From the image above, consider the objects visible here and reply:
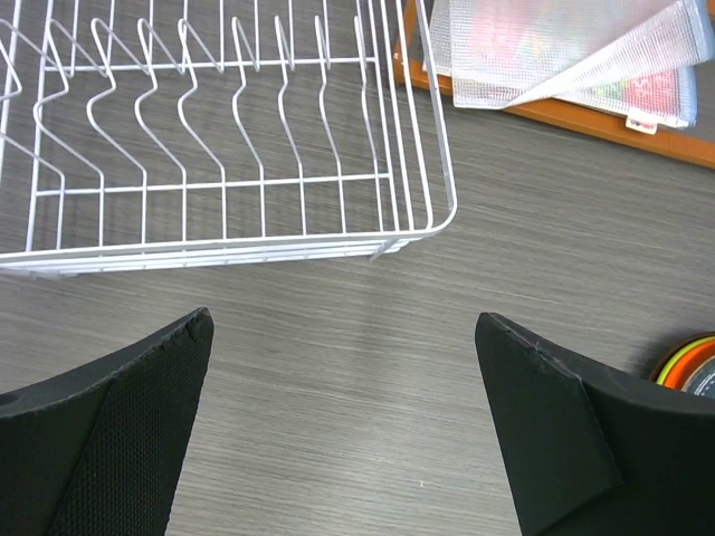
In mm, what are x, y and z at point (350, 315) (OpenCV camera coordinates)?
(-7, 35, 345)

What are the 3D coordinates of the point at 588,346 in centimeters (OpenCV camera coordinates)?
(18.7, 6.2, 35.5)

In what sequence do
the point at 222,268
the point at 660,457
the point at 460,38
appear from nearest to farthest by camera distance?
1. the point at 660,457
2. the point at 222,268
3. the point at 460,38

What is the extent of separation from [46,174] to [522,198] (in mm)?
396

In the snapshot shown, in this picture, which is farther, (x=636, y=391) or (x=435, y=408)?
(x=435, y=408)

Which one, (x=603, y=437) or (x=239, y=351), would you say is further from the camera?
(x=239, y=351)

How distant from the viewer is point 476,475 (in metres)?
0.324

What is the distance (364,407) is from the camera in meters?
0.329

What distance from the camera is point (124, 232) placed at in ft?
1.128

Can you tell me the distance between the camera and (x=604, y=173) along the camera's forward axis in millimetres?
396

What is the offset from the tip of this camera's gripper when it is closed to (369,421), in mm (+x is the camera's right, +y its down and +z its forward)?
(11, 94, 177)

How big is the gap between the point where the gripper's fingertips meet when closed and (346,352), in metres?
0.193

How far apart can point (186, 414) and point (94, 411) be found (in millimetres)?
47

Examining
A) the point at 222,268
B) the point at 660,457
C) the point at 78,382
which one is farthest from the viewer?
the point at 222,268

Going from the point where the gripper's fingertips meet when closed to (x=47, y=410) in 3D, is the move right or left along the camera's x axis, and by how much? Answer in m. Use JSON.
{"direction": "left", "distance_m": 0.047}

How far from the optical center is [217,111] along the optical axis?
1.234 feet

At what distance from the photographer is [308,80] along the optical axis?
0.391 m

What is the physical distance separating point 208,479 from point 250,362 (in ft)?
0.280

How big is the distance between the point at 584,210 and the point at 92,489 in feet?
1.329

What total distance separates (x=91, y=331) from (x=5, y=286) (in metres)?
0.074

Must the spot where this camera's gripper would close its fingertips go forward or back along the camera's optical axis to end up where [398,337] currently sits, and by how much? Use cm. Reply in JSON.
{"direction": "forward", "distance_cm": 19.4}

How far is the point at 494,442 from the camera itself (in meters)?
0.330

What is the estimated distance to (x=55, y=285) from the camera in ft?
1.080

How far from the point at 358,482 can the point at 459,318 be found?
14.5 centimetres

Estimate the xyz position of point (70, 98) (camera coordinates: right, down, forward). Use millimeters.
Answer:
(-243, -145, 366)

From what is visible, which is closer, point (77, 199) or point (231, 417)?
point (231, 417)

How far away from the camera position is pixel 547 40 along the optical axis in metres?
0.379
